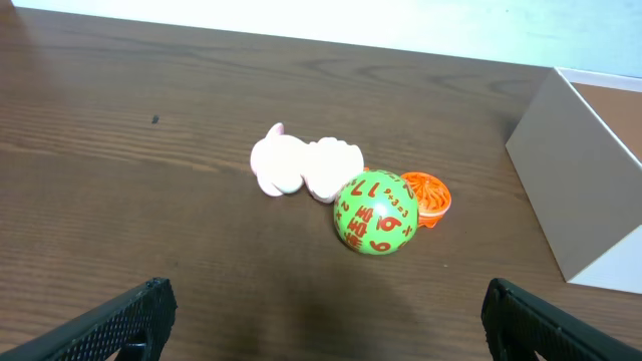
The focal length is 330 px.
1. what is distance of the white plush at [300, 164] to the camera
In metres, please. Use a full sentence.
The distance from the camera to the white plush at [300, 164] is 0.284 m.
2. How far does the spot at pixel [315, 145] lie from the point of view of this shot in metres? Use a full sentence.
The distance from the camera to the spot at pixel [315, 145] is 0.290 m.
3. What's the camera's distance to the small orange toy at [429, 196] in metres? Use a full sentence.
The depth at the small orange toy at [429, 196] is 0.285 m.
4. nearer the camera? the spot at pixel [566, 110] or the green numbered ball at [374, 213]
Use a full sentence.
Between the spot at pixel [566, 110] and the green numbered ball at [374, 213], the one closer to the camera is the green numbered ball at [374, 213].
